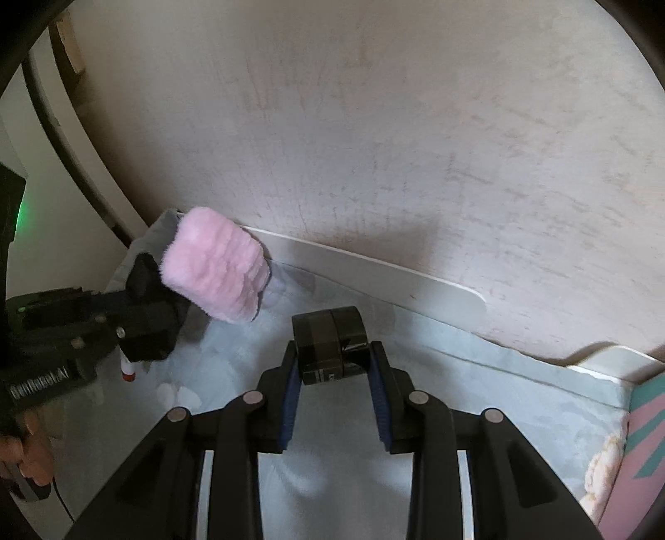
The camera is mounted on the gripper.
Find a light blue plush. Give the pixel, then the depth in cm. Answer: I don't see a light blue plush.
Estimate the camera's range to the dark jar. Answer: Approximately 11.2 centimeters.
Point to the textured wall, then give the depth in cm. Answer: 374,146, 10.6 centimeters
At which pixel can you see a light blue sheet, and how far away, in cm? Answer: 499,395, 14.1 centimeters
